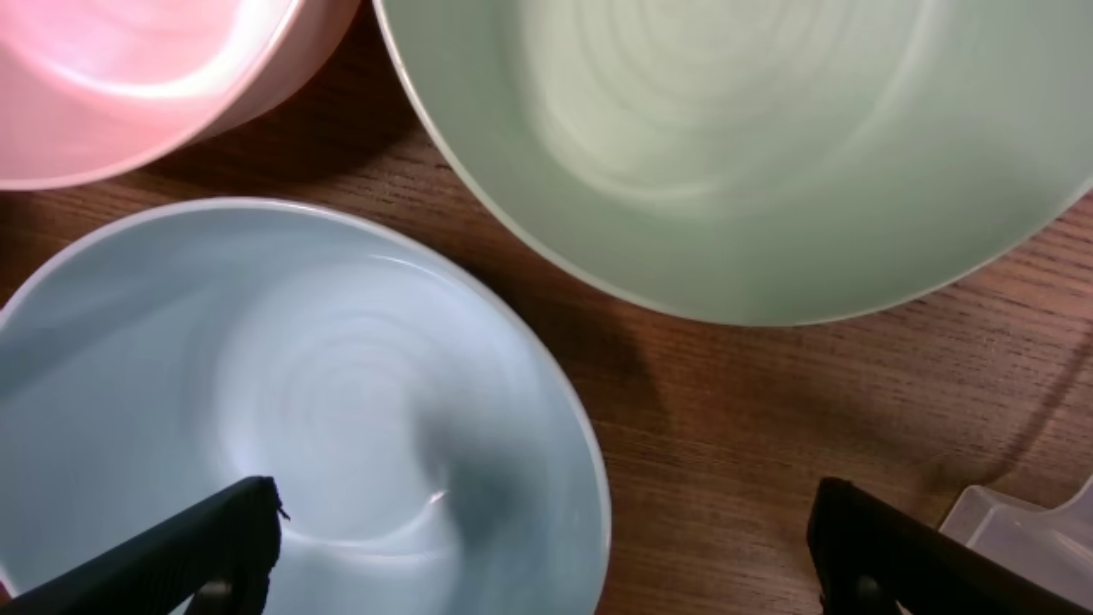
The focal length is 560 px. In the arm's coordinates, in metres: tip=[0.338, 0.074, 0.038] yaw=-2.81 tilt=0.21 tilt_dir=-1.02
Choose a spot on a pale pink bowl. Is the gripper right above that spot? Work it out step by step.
Pale pink bowl: at (134, 76)
Going straight down, the gripper lands at: (549, 437)
Offset right in the image ≈ -0.098 m
Offset up in the image ≈ 0.076 m
Image right, in the arm's axes = (cos(yaw), sin(yaw)) = (cos(-2.81), sin(-2.81)) = (-0.946, -0.326)
Image up, in the arm's axes = (-sin(yaw), cos(yaw)) = (0.326, -0.946)
Move = offset right × image right + offset up × image up = -0.098 × (-0.946, -0.326) + 0.076 × (0.326, -0.946) = (0.117, -0.040) m
New position = tip + move = (0.338, 0.074) + (0.117, -0.040) = (0.455, 0.034) m
Length of the move = √(0.117² + (-0.040)²) = 0.124 m
Lined up (within 0.02 m)? 0.124 ≥ 0.02, so no
